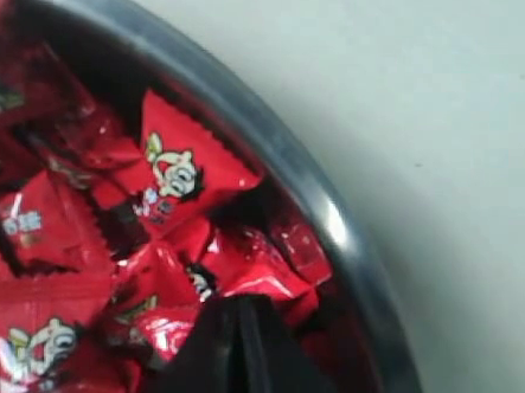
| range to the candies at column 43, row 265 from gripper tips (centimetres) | 5.1 |
